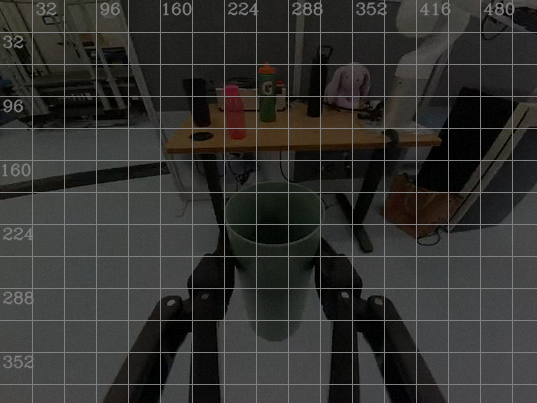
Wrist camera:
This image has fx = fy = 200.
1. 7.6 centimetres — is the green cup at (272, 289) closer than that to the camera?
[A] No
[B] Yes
A
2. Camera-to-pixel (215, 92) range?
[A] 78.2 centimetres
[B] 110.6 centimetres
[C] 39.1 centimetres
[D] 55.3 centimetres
B
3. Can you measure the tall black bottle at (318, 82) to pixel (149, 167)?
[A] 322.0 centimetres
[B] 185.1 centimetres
B
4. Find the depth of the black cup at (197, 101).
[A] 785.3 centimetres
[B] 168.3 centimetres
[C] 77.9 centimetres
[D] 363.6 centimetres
C
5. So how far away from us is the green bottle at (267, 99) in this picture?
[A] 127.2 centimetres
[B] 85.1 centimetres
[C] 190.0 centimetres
B
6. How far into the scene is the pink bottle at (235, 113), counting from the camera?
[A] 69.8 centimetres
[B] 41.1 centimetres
A
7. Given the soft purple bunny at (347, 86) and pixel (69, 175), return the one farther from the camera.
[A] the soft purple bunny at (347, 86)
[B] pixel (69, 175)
B
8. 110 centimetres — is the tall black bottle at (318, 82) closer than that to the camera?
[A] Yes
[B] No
A
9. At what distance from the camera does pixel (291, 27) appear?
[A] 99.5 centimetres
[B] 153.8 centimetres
A
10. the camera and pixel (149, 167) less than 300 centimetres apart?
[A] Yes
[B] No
A
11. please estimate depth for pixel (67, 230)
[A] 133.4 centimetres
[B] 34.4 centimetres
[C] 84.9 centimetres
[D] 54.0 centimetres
A
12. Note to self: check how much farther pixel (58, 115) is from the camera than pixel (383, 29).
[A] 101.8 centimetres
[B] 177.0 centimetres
B
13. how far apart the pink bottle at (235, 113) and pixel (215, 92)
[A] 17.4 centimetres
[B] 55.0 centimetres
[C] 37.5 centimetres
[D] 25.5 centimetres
B
